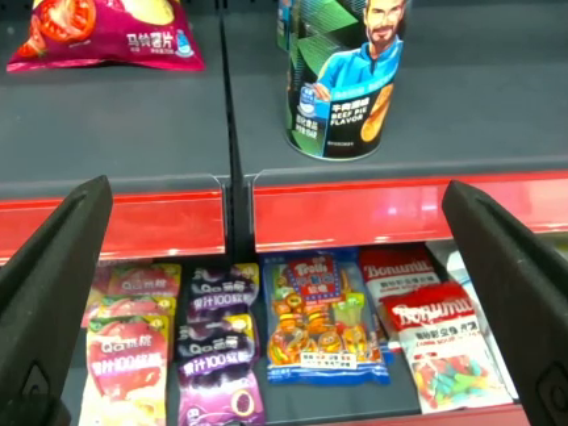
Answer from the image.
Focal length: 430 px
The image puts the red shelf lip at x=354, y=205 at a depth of twenty-six centimetres.
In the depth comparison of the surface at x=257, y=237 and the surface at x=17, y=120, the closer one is the surface at x=257, y=237.
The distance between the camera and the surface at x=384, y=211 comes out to twenty-seven centimetres.
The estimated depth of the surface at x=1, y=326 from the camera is seven centimetres.
